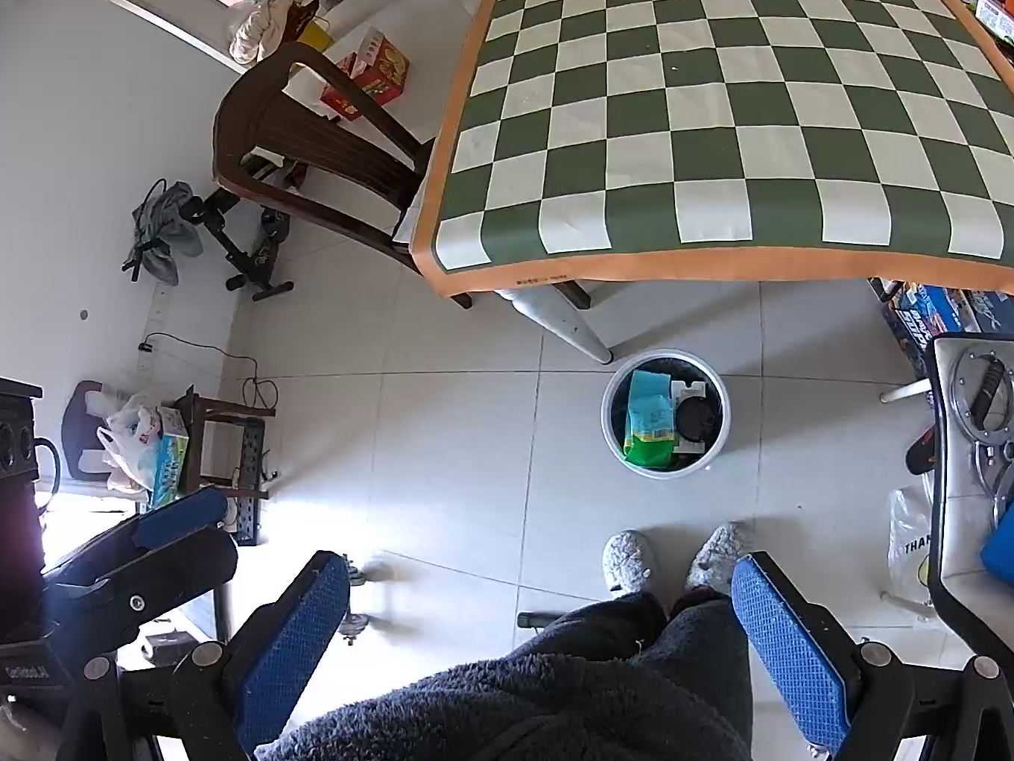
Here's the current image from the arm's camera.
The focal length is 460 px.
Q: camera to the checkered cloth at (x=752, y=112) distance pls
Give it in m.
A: 0.390 meters, roughly.
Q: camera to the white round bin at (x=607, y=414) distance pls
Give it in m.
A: 0.900 meters, roughly.
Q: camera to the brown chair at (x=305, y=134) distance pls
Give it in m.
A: 0.749 meters, roughly.
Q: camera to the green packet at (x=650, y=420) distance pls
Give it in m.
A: 0.858 meters, roughly.
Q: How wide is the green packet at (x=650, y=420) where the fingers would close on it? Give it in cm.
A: About 9.1 centimeters across.
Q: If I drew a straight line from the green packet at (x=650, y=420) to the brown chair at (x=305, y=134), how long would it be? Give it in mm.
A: Straight line: 944 millimeters.
